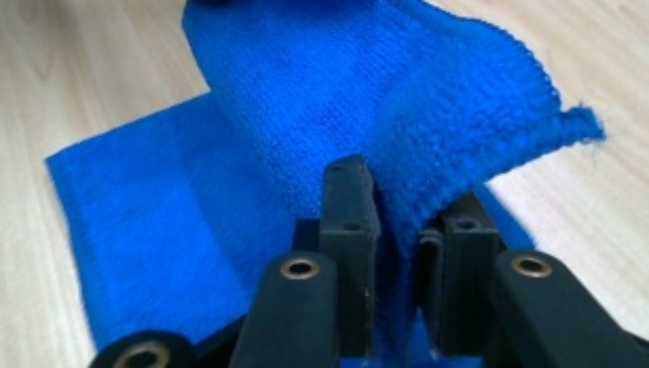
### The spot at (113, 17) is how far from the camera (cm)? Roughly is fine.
26 centimeters.

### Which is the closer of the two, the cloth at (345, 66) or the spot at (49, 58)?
The cloth at (345, 66).

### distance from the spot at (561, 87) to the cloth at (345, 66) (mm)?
150 millimeters.

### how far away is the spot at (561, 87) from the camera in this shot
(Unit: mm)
217 millimeters.

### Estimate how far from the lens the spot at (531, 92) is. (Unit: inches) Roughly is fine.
3 inches.

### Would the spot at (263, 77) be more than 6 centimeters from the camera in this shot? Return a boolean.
True

